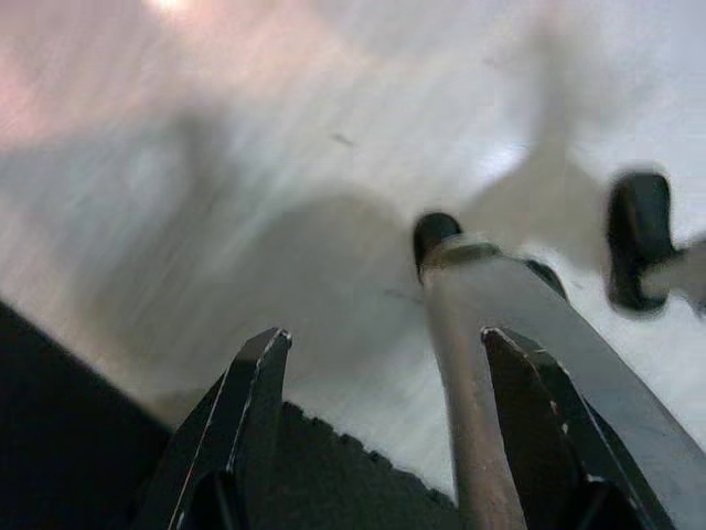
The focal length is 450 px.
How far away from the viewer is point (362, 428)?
0.639 metres

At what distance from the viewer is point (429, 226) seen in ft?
1.902

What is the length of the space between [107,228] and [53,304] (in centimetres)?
15.7

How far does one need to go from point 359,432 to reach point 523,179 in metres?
0.410

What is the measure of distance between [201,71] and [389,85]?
0.804 ft

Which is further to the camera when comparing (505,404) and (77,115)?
(77,115)

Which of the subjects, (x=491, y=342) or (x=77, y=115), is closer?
(x=491, y=342)

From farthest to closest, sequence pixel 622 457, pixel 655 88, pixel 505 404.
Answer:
1. pixel 655 88
2. pixel 505 404
3. pixel 622 457

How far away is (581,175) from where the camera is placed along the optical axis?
1.854ft

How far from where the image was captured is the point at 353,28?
553 mm

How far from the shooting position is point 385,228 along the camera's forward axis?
1.950 ft

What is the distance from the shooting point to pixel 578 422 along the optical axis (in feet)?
0.252

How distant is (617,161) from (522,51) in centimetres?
18.1

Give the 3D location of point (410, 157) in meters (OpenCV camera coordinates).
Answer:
(0.068, -0.134, 0.576)

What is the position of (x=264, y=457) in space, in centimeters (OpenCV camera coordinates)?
(-1.7, 3.6, 8.2)

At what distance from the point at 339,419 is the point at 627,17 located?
0.627m

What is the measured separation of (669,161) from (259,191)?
52.3 cm

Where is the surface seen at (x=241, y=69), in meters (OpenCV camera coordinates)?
(-0.150, -0.248, 0.575)

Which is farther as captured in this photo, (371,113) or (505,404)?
(371,113)

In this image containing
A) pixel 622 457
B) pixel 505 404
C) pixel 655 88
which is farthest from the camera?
pixel 655 88

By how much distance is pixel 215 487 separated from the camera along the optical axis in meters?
0.066

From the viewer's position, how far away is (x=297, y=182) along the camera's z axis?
603 mm

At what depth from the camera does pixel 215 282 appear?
63.7 cm
